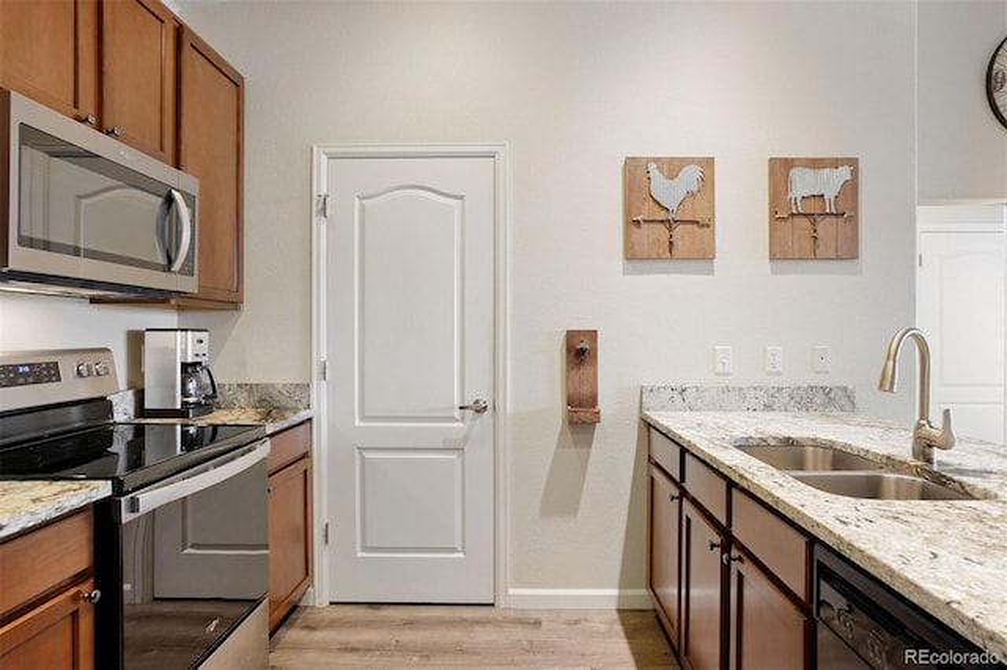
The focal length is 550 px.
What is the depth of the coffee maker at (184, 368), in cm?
221.7
